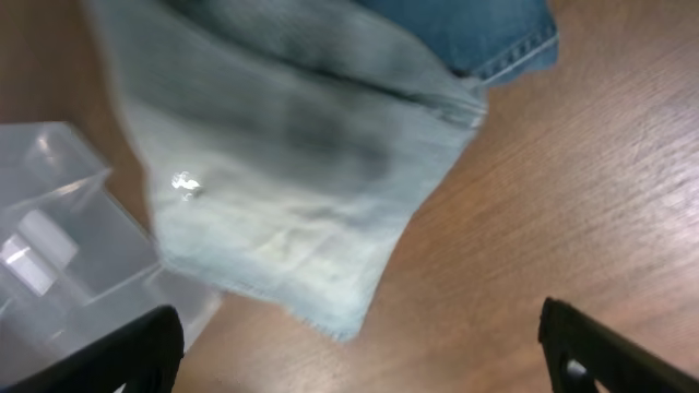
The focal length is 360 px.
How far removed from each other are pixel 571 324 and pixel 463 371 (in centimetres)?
27.3

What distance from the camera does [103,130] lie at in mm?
333

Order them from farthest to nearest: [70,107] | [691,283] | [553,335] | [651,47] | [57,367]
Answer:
[70,107]
[691,283]
[651,47]
[553,335]
[57,367]

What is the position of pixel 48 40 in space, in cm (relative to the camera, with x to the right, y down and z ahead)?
(-26.7, -13.8, 31.5)

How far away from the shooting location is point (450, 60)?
22.6 centimetres

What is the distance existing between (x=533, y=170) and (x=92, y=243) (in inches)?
17.40

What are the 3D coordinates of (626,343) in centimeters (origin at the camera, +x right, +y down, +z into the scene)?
(5.6, 3.0, 7.0)

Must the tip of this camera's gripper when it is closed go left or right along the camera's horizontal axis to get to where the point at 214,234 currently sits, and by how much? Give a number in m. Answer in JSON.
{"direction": "left", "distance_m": 0.097}

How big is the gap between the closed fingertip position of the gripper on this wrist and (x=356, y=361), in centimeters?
28.4

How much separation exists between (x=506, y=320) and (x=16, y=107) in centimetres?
50.4

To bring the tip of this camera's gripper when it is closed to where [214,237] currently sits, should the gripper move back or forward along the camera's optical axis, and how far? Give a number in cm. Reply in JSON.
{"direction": "forward", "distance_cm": 17.0}

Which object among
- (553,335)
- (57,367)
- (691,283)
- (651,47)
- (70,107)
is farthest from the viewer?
(70,107)

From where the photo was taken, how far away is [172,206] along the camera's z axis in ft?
0.834

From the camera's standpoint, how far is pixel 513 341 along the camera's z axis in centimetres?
29.1

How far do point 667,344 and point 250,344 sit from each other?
36.4 centimetres

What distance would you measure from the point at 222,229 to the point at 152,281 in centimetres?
19.0

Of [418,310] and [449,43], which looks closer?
[449,43]

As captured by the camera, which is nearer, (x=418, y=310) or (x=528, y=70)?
(x=528, y=70)

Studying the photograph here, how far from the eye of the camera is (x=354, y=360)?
0.347m

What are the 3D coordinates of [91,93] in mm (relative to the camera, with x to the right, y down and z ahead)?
(-234, -93, 322)

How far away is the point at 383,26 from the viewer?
220 millimetres

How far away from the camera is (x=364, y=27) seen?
22.0cm

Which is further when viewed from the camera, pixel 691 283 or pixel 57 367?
pixel 691 283

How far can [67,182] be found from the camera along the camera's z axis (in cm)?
36.6

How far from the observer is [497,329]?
0.957 feet

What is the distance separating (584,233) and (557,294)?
53mm

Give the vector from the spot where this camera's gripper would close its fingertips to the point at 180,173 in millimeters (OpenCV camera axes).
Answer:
(-112, -50, 145)
